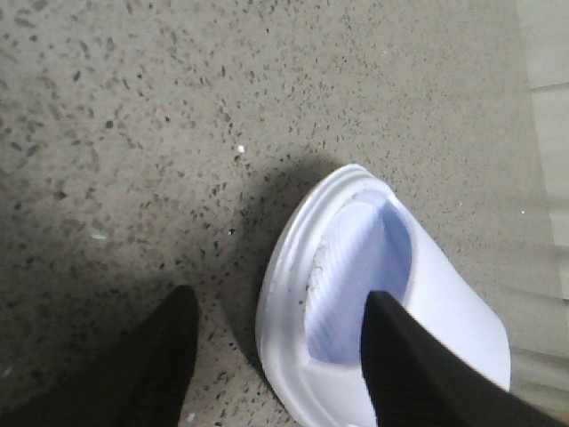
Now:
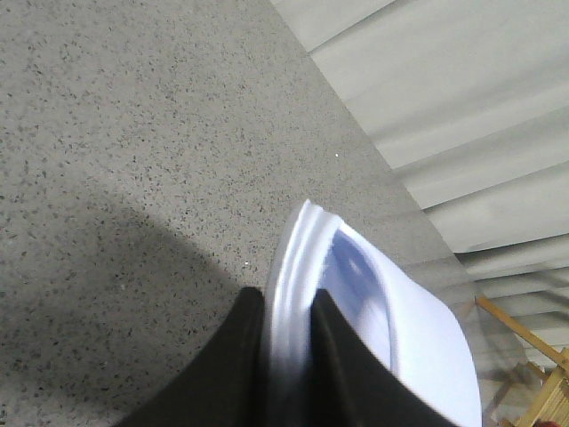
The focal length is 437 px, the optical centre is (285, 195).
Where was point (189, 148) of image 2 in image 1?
[428, 159]
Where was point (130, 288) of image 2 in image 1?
hidden
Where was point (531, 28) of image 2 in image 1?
out of view
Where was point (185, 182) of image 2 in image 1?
[416, 197]
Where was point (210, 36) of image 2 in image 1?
[473, 41]
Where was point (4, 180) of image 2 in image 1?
[296, 138]
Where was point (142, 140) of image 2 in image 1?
[399, 135]
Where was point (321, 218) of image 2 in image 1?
moved
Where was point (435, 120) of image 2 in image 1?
out of view
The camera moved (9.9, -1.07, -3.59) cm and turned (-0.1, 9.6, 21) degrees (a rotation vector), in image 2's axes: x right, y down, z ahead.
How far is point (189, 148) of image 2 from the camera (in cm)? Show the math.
In image 1: (428, 159)
Lens distortion: small
Corrected for the turn = (428, 159) rotated by (0.1, -9.6, -21) degrees = (331, 125)
Disparity in x = 331 - 189 = 142 px
Pixels from centre = 331 - 285 = 46 px
Depth = (focal length · move right - pixels from centre · move ahead) / disparity = (437 · 9.9 - 46 · (-3.59)) / 142 = (4326.3 - (-165.14)) / 142 = 4491.44 / 142 = 31.6 cm
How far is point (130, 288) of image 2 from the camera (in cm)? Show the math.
In image 1: hidden, so can't triangulate
Estimated depth ≈ 24.7 cm
